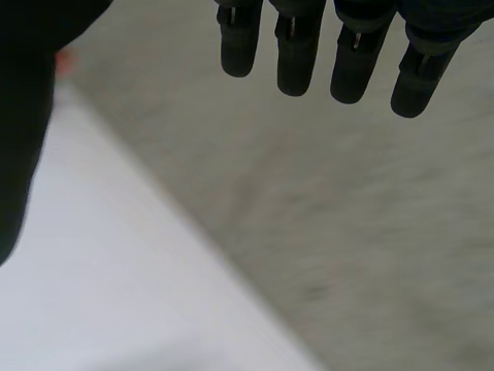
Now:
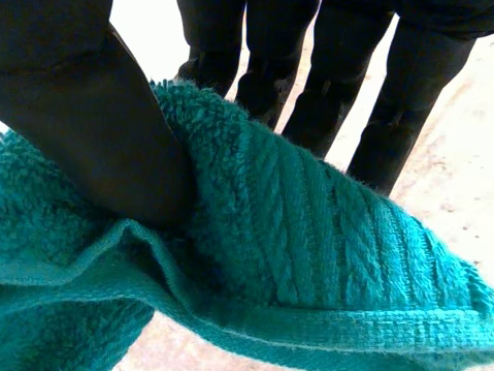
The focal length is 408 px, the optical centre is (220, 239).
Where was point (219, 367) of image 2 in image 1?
[242, 142]
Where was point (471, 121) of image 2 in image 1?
out of view
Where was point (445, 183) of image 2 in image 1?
out of view
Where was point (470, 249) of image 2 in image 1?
out of view
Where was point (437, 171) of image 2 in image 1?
out of view
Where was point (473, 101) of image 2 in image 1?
out of view
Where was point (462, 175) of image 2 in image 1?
out of view
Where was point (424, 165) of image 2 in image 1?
out of view
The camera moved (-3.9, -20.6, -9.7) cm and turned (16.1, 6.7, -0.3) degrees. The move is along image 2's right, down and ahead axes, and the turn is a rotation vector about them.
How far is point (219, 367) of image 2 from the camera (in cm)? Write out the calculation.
In image 1: (242, 142)
Lens distortion: small
With the camera's turn undone = (242, 142) rotated by (-16.1, -6.7, 0.3) degrees = (194, 259)
Parallax in y = 259 − 367 = -108 px
Pixels from centre = 259 − 239 = 20 px
Depth = (focal length × move down − pixels from centre × move ahead) ÷ parallax = (408 × (-20.6) − 20 × (-9.7)) ÷ (-108) = (-8404.8 − (-194)) ÷ (-108) = -8210.8 ÷ (-108) = 76.0 cm
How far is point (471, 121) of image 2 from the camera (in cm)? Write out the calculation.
In image 1: out of view, so can't triangulate
Depth by eye ≈ 69.7 cm
